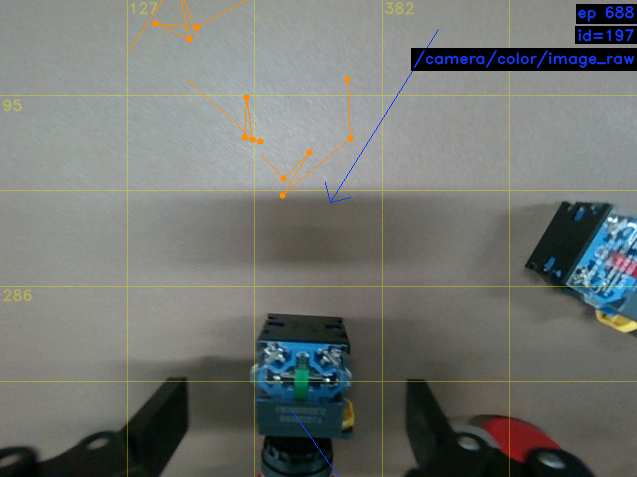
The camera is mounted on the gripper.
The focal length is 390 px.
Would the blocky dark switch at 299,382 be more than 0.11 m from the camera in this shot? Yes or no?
Yes.
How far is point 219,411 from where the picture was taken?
0.172 m.
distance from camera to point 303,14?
0.145 m.
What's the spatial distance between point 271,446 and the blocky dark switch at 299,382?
0.031 m.
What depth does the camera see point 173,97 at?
0.149 m.
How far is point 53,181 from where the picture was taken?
0.152 m.
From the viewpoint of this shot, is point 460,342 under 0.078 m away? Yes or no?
No.
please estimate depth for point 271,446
0.150 m.
